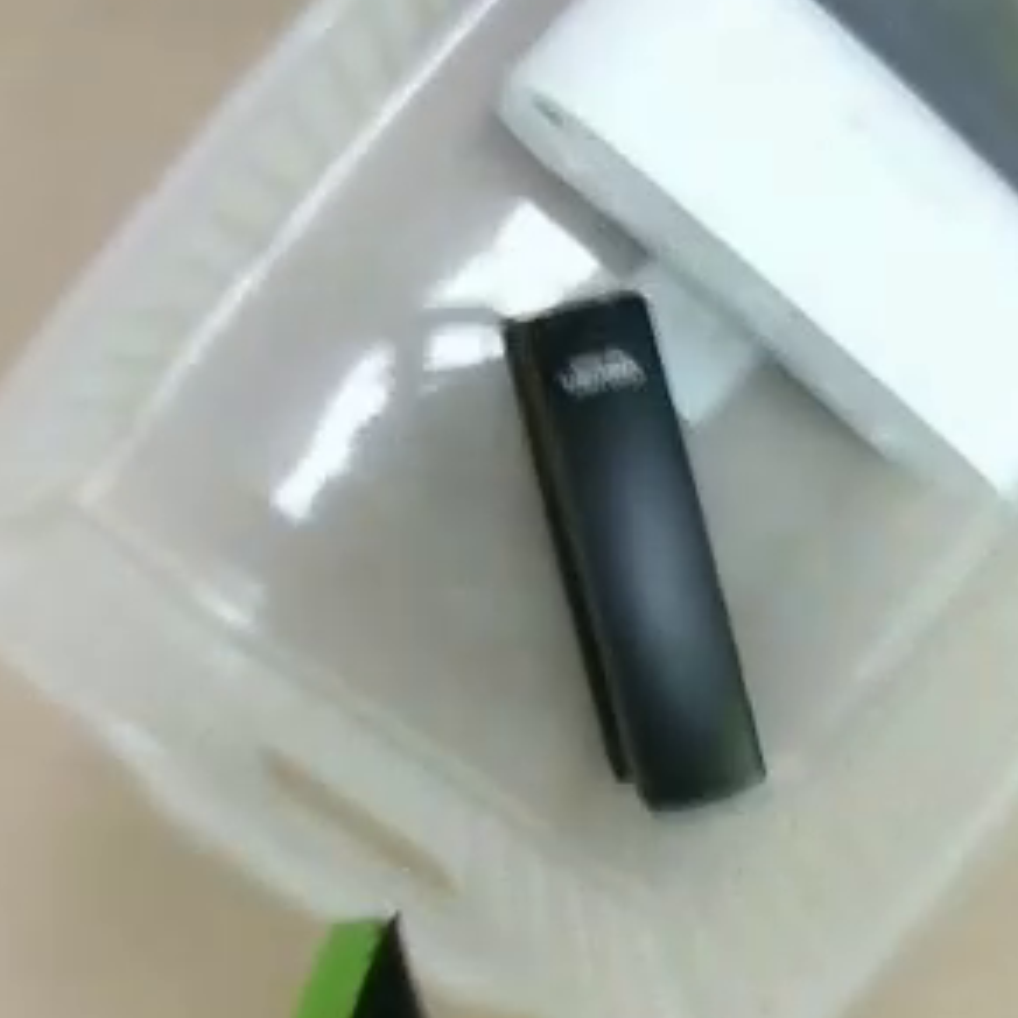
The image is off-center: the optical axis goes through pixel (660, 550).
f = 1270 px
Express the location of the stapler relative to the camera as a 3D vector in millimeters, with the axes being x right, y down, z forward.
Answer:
[-5, 0, 264]
